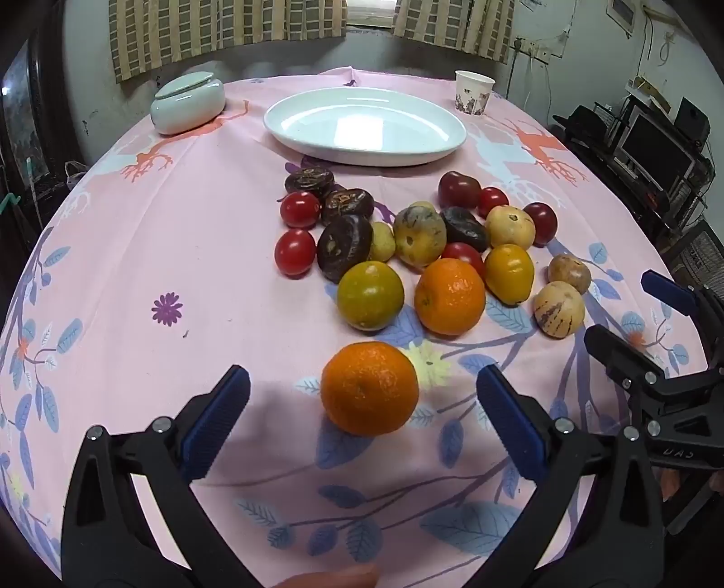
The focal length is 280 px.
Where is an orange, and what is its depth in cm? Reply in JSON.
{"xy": [368, 388], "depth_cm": 11.1}
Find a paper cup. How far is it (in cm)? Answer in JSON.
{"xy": [473, 88], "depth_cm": 35.4}
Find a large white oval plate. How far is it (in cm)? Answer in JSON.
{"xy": [375, 127], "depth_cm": 33.0}
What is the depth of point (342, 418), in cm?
11.1
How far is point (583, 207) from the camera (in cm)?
27.2
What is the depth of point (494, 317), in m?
0.178
